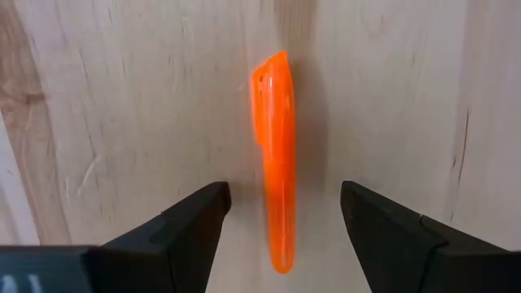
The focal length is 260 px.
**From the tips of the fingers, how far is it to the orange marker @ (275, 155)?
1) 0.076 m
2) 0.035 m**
2

